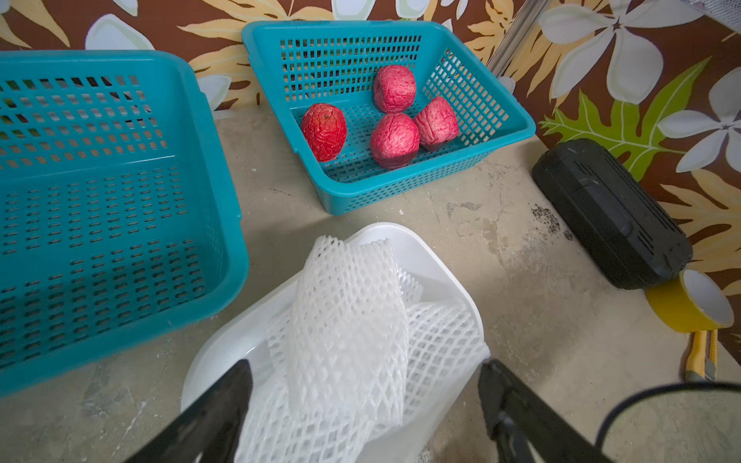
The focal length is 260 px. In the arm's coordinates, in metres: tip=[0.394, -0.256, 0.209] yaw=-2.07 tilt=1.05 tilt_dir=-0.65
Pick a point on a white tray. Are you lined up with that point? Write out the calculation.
White tray: pixel (404, 240)
Spot straight below the gripper: (318, 392)
Error right in the picture ≈ 0.077 m
Error up in the picture ≈ 0.137 m
Picture right, in the arm's axes = (cos(yaw), sin(yaw)) = (cos(-2.07), sin(-2.07)) = (-0.479, -0.878)
Picture up, in the arm's axes = (-sin(yaw), cos(yaw)) = (0.878, -0.479)
Move = error right × picture right + error up × picture up = 0.077 × (-0.479, -0.878) + 0.137 × (0.878, -0.479) = (0.083, -0.133) m
Goal = tip + move = (0.394, -0.256) + (0.083, -0.133) = (0.477, -0.389) m
Length of the move = √(0.083² + (-0.133)²) = 0.157 m
Lined up (within 0.02 m)? 0.157 ≥ 0.02, so no
